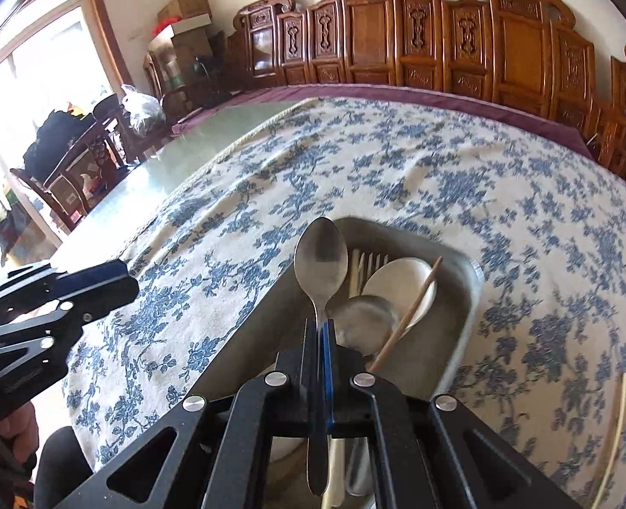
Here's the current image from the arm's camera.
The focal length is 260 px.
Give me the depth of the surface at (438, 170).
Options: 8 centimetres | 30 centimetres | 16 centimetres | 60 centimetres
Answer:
30 centimetres
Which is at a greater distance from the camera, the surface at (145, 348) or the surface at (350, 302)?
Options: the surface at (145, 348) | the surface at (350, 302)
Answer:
the surface at (145, 348)
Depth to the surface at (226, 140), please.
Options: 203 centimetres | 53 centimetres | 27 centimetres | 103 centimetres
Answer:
53 centimetres
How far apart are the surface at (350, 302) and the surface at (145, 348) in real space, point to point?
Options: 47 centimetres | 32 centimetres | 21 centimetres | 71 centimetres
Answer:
21 centimetres
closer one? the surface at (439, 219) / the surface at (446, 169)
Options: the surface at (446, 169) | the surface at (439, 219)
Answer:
the surface at (439, 219)
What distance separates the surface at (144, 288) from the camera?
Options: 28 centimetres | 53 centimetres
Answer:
28 centimetres
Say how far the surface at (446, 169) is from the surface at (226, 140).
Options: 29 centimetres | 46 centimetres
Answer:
46 centimetres
